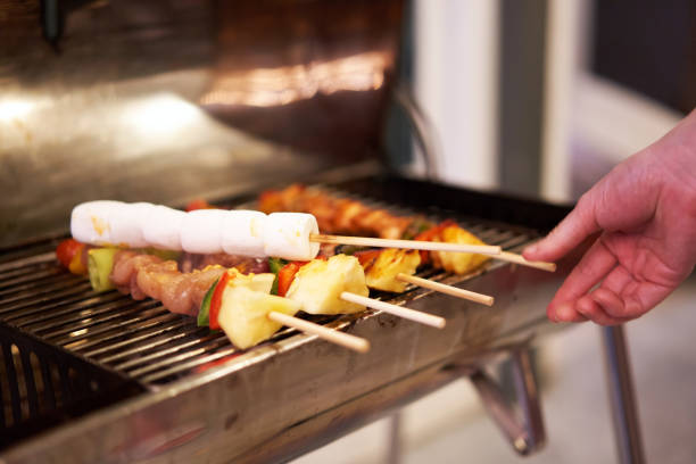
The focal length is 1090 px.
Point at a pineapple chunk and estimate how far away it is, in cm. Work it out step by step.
Location: (329, 286)
Edge pixels: (286, 295), (364, 278)
Size in pixels = sqrt((364 - 286)^2 + (295 - 278)^2) = 80 px
Real size: about 4.7 cm
Distance = focal length * real size / size in pixels = 1090 * 4.7 / 80 = 64.0 cm
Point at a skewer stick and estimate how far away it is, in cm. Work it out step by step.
Location: (407, 245)
Edge pixels: (309, 238), (498, 249)
Size in pixels = sqrt((498 - 309)^2 + (249 - 238)^2) = 189 px
Real size: about 11.1 cm
Distance = focal length * real size / size in pixels = 1090 * 11.1 / 189 = 64.0 cm
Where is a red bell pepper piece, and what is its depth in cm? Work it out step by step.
Location: (217, 300)
Edge pixels: (212, 328), (225, 272)
Size in pixels = sqrt((225 - 212)^2 + (328 - 272)^2) = 57 px
Real size: about 3.3 cm
Distance = focal length * real size / size in pixels = 1090 * 3.3 / 57 = 63.1 cm
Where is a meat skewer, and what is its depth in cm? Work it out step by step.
Location: (197, 290)
Edge pixels: (58, 251), (367, 342)
Size in pixels = sqrt((367 - 58)^2 + (342 - 251)^2) = 322 px
Real size: about 20.0 cm
Distance = focal length * real size / size in pixels = 1090 * 20.0 / 322 = 67.7 cm
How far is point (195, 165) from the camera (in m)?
0.908
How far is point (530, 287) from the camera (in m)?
0.746
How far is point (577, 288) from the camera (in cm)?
73.3
